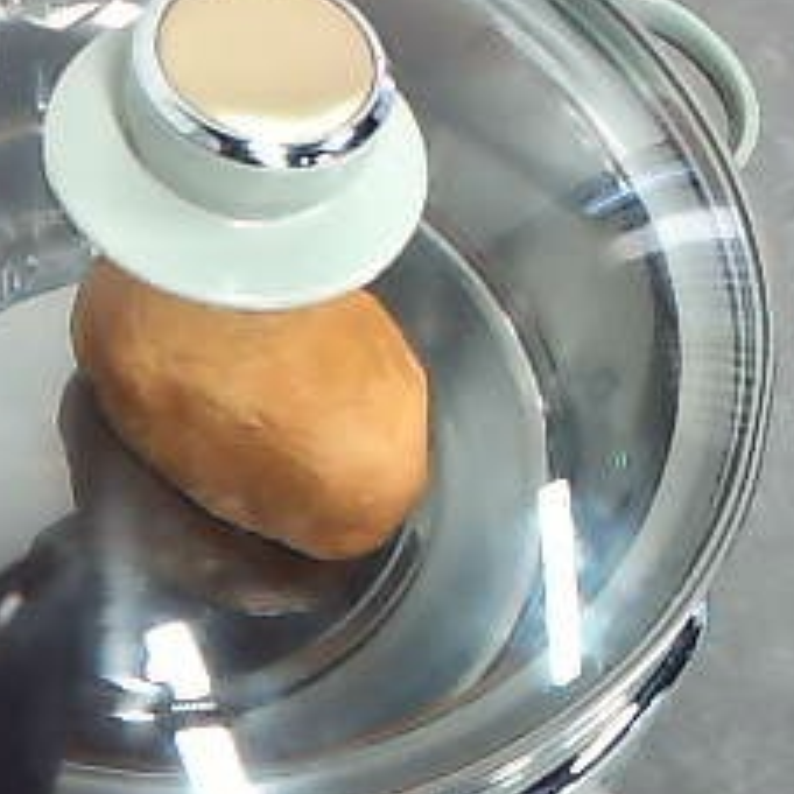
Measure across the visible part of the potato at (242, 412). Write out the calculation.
Actual size ≈ 7.6 cm
Edge pixels: (96, 395), (425, 435)
Size in pixels = √((425 - 96)² + (435 - 395)²) = 331 px
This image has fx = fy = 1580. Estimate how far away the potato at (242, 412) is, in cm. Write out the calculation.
Distance = focal length × actual size / size in pixels = 1580 × 7.6 / 331 = 36.3 cm
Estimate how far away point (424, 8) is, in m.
0.400
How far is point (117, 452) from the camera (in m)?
0.395
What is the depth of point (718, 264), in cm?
37.5
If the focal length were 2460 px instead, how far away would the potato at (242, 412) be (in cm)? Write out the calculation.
Distance = focal length × actual size / size in pixels = 2460 × 7.6 / 331 = 56.5 cm
